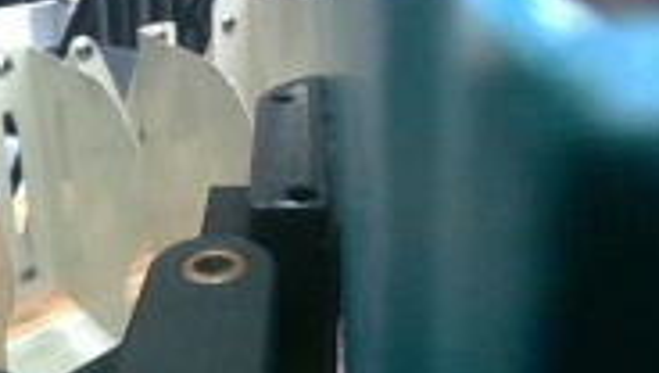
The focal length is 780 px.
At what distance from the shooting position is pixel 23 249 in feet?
1.323

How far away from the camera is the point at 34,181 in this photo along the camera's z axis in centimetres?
39.2

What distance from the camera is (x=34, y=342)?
410mm

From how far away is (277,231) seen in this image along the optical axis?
0.301ft

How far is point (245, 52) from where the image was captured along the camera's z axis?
1.471 feet

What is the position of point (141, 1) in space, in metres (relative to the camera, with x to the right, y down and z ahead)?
(-0.613, -0.602, 2.473)

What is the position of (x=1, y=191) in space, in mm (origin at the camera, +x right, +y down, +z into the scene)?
(-164, 2, 383)

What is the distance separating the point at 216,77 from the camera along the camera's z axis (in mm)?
363

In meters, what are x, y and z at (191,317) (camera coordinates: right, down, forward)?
(-0.013, 0.012, 0.071)

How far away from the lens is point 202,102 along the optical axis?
0.377 m

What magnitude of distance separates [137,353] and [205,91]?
0.315 meters

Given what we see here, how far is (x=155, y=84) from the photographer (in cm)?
40.3

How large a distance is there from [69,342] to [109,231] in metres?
0.089

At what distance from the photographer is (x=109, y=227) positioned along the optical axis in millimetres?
356
